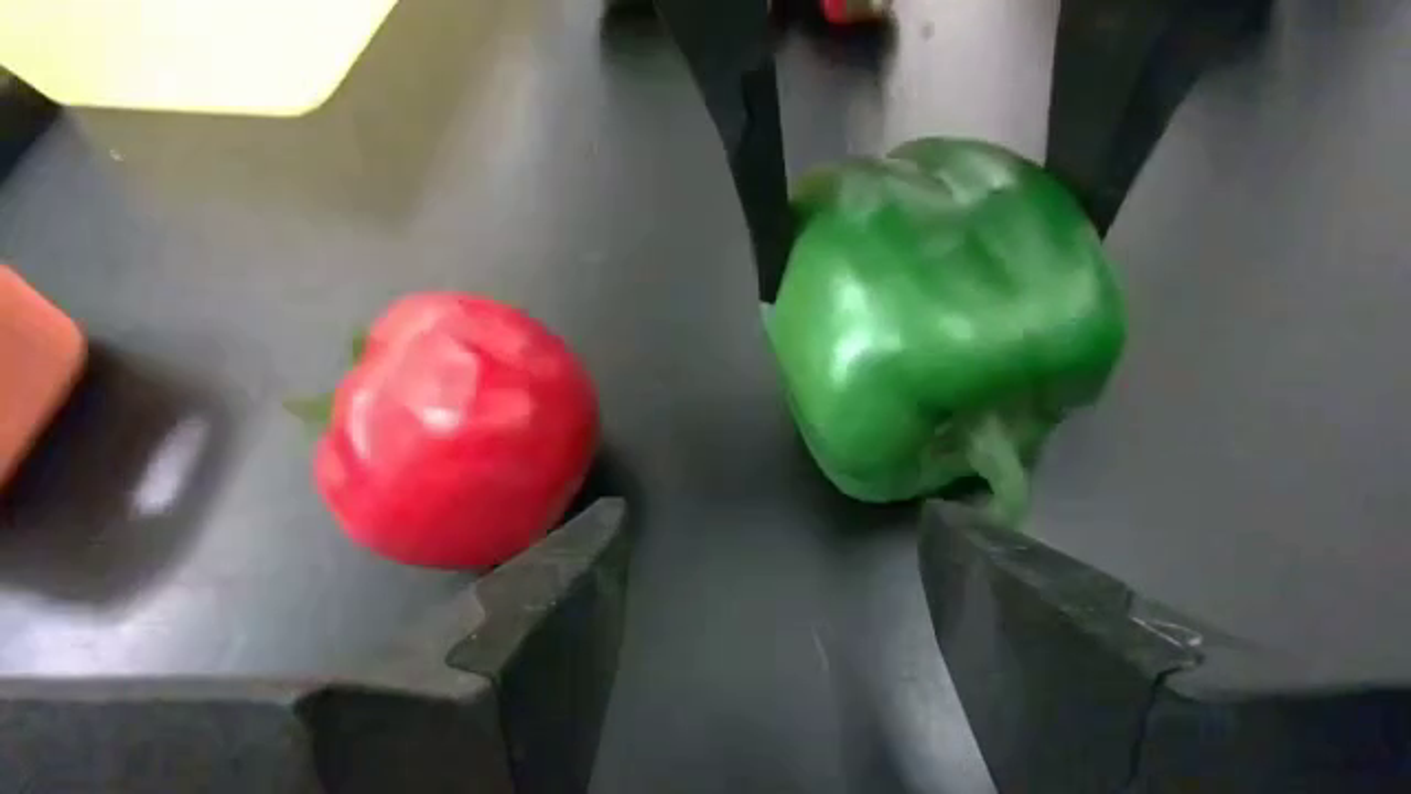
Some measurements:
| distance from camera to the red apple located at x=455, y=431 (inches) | 6.1 |
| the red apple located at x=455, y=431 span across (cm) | 6.0 |
